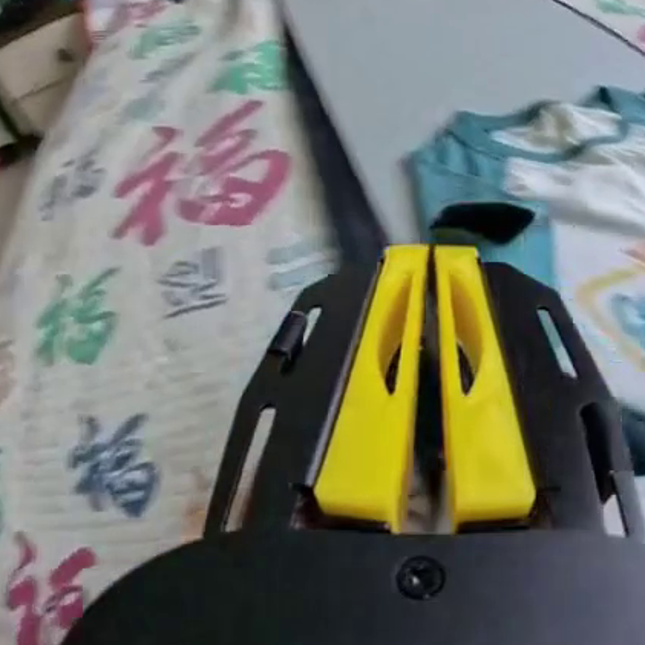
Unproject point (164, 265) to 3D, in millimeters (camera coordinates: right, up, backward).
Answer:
(-200, 64, -530)

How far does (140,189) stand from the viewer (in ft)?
2.05

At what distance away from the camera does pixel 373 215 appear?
0.47m

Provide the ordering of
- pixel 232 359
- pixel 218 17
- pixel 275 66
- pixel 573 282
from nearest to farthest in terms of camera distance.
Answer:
1. pixel 573 282
2. pixel 232 359
3. pixel 275 66
4. pixel 218 17

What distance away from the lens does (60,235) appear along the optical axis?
2.017 feet

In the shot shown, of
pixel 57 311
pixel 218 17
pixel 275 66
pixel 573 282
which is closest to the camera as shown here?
pixel 573 282

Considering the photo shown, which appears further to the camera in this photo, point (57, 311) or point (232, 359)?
point (57, 311)

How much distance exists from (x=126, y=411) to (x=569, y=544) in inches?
18.30

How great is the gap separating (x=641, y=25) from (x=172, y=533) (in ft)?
4.04

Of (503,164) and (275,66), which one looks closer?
(503,164)

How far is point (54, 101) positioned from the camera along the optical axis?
1.57m

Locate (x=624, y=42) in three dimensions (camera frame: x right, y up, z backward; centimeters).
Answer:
(58.0, 54.7, -58.1)

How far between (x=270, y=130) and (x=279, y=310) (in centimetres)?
32.8

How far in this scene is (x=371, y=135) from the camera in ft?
1.78

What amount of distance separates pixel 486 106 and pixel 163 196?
49.1 centimetres

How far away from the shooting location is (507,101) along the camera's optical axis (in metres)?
0.53

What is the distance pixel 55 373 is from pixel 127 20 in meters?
1.18

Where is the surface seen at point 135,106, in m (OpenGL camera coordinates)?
(-0.398, 0.407, -0.772)

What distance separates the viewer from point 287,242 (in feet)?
1.65

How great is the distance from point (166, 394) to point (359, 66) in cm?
58.5

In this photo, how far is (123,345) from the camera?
48.4 centimetres

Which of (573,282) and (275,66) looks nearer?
(573,282)

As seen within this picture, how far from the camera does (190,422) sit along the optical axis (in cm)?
42.0
